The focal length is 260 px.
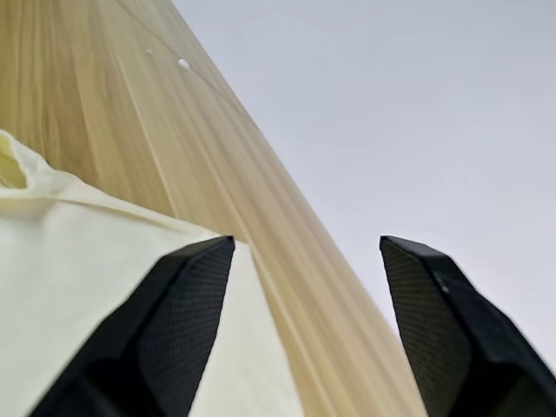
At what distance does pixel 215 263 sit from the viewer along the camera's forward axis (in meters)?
0.085

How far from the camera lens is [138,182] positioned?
0.257 metres

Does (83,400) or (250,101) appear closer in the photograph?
(83,400)

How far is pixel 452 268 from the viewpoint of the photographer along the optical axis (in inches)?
2.64

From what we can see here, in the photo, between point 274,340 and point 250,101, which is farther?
point 250,101

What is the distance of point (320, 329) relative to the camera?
1.242ft

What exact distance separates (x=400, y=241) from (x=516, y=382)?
0.049 metres

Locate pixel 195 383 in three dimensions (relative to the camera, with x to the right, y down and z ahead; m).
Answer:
(-0.024, 0.043, 0.071)

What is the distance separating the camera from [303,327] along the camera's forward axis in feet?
1.172

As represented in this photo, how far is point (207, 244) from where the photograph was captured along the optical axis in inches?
3.34

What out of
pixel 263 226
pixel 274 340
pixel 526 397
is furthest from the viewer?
pixel 263 226

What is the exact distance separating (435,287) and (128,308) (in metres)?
0.070

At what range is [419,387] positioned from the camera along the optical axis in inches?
2.84

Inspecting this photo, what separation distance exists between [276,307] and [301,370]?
76 millimetres

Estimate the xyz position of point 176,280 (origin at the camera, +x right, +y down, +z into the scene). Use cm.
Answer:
(-2.5, 1.4, 6.3)

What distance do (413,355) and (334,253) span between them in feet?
1.647

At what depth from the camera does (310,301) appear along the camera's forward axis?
0.405 meters
